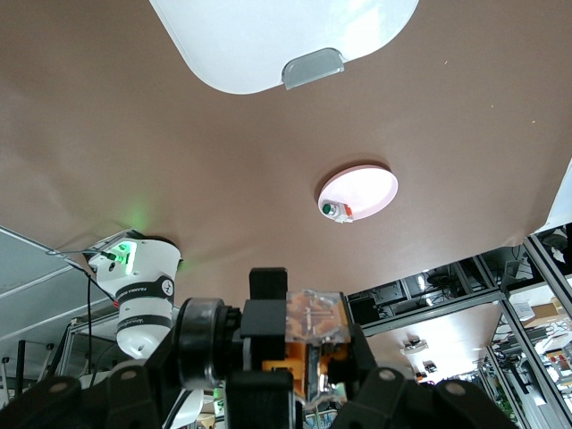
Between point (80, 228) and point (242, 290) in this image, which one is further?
point (242, 290)

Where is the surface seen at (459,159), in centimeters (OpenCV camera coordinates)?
(37.8, -13.0, 76.2)

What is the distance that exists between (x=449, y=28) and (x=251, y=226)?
0.555 meters

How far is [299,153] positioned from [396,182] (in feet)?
0.797

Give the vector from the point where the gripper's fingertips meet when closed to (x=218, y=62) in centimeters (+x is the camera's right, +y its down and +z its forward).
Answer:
(-5.8, -21.4, 17.1)

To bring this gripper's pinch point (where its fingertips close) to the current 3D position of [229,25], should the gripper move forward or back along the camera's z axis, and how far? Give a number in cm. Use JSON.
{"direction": "forward", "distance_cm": 14.5}

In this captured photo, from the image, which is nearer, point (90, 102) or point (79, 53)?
point (79, 53)

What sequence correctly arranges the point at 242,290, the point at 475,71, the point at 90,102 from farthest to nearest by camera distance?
the point at 242,290
the point at 475,71
the point at 90,102

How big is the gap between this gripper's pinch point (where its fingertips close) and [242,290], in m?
0.980

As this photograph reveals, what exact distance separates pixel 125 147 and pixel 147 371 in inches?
21.89

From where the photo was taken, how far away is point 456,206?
0.916 meters

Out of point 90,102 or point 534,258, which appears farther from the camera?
point 534,258

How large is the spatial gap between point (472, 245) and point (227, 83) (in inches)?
41.13

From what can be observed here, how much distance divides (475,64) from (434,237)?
0.581m

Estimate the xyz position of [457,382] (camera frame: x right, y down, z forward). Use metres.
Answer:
(0.051, 0.050, 0.105)

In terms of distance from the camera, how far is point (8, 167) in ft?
1.918

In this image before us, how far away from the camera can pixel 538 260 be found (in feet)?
3.660

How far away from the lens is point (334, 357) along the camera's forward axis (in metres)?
0.124

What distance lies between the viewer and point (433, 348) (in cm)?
226.2

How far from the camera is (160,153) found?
2.016 ft

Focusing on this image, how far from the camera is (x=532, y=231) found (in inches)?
43.86

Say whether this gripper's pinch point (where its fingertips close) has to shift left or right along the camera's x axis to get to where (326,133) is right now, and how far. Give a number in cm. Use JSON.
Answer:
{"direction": "right", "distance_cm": 8.0}

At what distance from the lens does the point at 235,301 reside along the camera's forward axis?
1.190 meters

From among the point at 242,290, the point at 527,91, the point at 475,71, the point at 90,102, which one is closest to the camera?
the point at 90,102

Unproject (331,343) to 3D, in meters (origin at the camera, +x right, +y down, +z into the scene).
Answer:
(0.015, 0.045, 0.123)

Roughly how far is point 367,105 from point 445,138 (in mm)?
207

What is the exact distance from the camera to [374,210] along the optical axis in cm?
84.3
